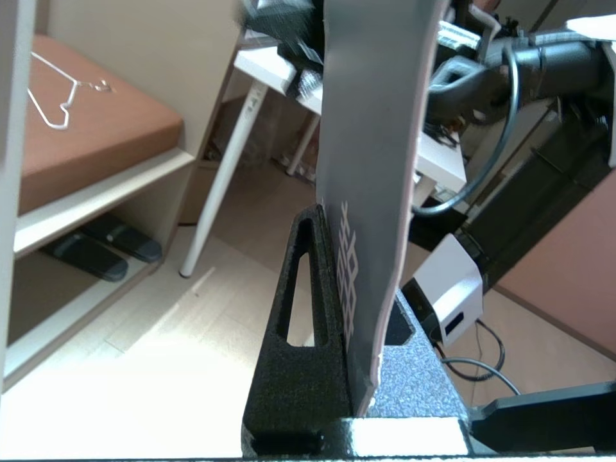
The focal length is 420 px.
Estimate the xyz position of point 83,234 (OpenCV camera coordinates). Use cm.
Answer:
(-64.0, 1.2, 116.4)

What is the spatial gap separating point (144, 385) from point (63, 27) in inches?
36.44

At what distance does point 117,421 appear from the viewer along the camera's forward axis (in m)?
0.917

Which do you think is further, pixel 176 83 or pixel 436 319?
pixel 176 83

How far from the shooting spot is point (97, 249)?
3.722 ft

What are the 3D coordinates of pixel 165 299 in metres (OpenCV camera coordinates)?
(-0.429, 0.210, 1.237)

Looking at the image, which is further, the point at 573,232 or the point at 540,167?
the point at 573,232

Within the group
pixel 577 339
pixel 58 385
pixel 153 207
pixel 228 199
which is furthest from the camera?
pixel 577 339

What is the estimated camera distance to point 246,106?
1023 millimetres

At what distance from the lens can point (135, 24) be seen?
3.217 ft

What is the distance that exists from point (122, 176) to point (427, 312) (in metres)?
0.696

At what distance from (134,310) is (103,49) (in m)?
0.697

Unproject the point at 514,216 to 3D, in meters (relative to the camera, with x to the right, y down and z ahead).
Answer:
(0.241, -0.016, 0.500)

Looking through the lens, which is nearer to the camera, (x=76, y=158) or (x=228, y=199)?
(x=76, y=158)

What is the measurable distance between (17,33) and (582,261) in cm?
230.9

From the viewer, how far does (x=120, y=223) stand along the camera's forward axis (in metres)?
1.240

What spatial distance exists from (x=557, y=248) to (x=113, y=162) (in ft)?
6.562

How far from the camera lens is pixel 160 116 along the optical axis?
99.0 centimetres

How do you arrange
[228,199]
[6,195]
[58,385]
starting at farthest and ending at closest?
1. [228,199]
2. [58,385]
3. [6,195]

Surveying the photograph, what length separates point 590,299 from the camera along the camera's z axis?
2093mm

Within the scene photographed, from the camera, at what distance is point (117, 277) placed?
1110 millimetres

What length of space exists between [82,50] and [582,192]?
44.71 inches

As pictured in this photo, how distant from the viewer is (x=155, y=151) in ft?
3.313
